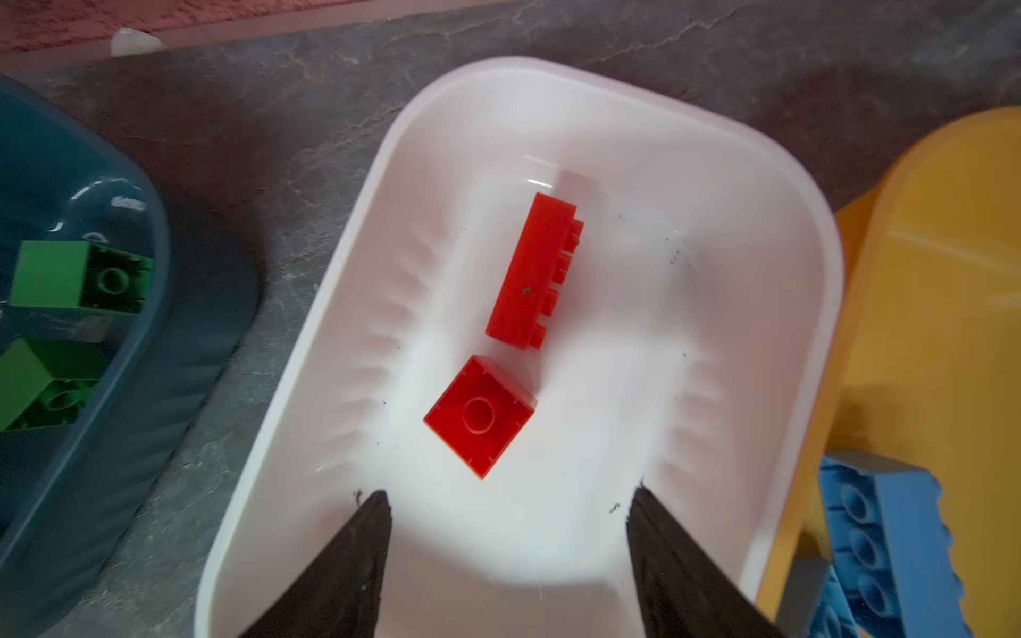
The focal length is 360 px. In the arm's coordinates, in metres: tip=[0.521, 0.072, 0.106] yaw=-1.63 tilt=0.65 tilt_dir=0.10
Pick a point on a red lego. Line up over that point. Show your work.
Red lego: at (484, 408)
Spot straight below the gripper: (520, 450)
Error right in the picture ≈ -0.011 m
Error up in the picture ≈ 0.021 m
Picture right, in the arm's axes = (cos(yaw), sin(yaw)) = (cos(-1.63), sin(-1.63)) = (-0.059, -0.998)
Picture up, in the arm's axes = (-sin(yaw), cos(yaw)) = (0.998, -0.059)
Move = error right × picture right + error up × picture up = -0.011 × (-0.059, -0.998) + 0.021 × (0.998, -0.059) = (0.022, 0.010) m
New position = tip + move = (0.521, 0.072) + (0.022, 0.010) = (0.543, 0.082) m
Distance to move = √(0.022² + 0.010²) = 0.024 m
Lined up to begin with (within 0.02 m)? 0.024 ≥ 0.02, so no
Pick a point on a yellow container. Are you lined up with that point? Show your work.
Yellow container: at (920, 391)
Spot straight below the gripper: (520, 450)
Error right in the picture ≈ 0.182 m
Error up in the picture ≈ 0.027 m
Picture right, in the arm's axes = (cos(yaw), sin(yaw)) = (cos(-1.63), sin(-1.63)) = (-0.059, -0.998)
Picture up, in the arm's axes = (-sin(yaw), cos(yaw)) = (0.998, -0.059)
Move = error right × picture right + error up × picture up = 0.182 × (-0.059, -0.998) + 0.027 × (0.998, -0.059) = (0.016, -0.183) m
New position = tip + move = (0.521, 0.072) + (0.016, -0.183) = (0.537, -0.111) m
Distance to move = √(0.016² + (-0.183)²) = 0.184 m
Lined up (within 0.02 m)? 0.184 ≥ 0.02, so no
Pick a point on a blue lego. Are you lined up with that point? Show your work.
Blue lego: at (891, 539)
Spot straight below the gripper: (520, 450)
Error right in the picture ≈ 0.138 m
Error up in the picture ≈ -0.022 m
Picture right, in the arm's axes = (cos(yaw), sin(yaw)) = (cos(-1.63), sin(-1.63)) = (-0.059, -0.998)
Picture up, in the arm's axes = (-sin(yaw), cos(yaw)) = (0.998, -0.059)
Move = error right × picture right + error up × picture up = 0.138 × (-0.059, -0.998) + (-0.022) × (0.998, -0.059) = (-0.030, -0.136) m
New position = tip + move = (0.521, 0.072) + (-0.030, -0.136) = (0.491, -0.064) m
Distance to move = √((-0.030)² + (-0.136)²) = 0.139 m
Lined up (within 0.02 m)? 0.139 ≥ 0.02, so no
